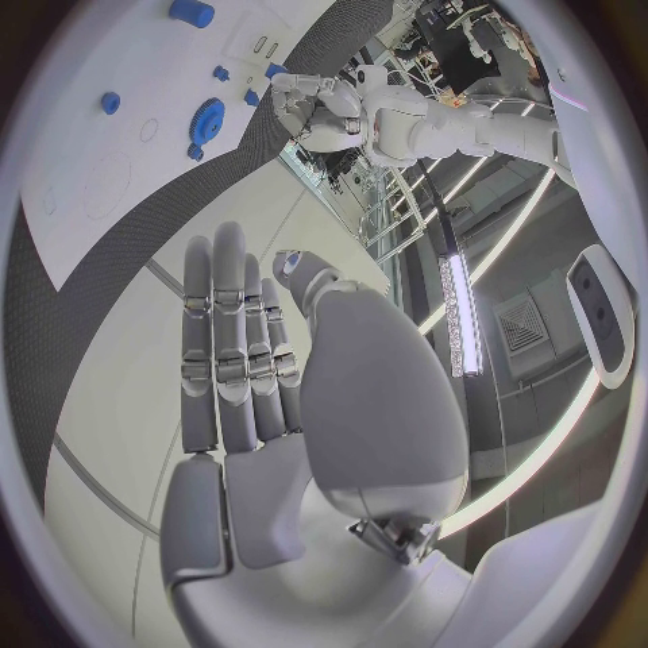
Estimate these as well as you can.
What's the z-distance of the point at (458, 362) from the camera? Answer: Approx. 488 mm
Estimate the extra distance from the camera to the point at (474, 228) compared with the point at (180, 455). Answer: Approx. 1360 mm
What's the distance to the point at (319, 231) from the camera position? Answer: Approx. 1376 mm
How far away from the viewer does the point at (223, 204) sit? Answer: Approx. 1060 mm
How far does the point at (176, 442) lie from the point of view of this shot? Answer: Approx. 875 mm
